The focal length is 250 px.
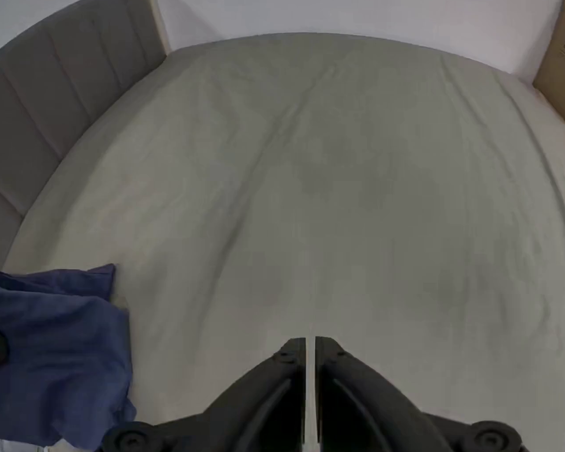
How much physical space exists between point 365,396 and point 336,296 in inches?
6.66

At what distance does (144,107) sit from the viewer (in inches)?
20.03

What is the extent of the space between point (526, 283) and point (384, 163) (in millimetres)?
245

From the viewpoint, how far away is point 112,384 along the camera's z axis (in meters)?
0.184

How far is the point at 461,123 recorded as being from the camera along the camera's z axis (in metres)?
0.362

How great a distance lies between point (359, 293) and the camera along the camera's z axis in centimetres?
22.5

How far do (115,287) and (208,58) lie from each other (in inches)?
27.78

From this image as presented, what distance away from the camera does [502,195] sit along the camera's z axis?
26.7 centimetres

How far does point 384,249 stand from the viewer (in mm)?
246

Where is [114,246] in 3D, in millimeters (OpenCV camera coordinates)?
(-227, 25, 291)

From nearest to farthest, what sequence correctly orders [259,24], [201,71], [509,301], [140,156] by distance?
[509,301] < [140,156] < [201,71] < [259,24]

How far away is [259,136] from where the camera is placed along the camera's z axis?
14.54 inches

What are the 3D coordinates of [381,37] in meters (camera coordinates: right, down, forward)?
(0.327, -0.674, 0.677)

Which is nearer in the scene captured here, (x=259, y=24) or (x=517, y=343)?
(x=517, y=343)

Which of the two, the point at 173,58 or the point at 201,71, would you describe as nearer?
the point at 201,71

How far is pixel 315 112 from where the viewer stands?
0.394 meters

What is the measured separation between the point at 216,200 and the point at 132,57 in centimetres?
75.0

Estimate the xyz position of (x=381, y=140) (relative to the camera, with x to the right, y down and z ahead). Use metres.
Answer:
(0.145, -0.129, 0.341)

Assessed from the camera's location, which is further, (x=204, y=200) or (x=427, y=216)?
(x=204, y=200)

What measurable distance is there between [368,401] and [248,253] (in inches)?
8.43

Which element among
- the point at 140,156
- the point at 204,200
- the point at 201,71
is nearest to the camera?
the point at 204,200

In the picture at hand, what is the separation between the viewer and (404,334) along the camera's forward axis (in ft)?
0.646

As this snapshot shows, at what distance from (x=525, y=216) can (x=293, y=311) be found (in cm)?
34.9
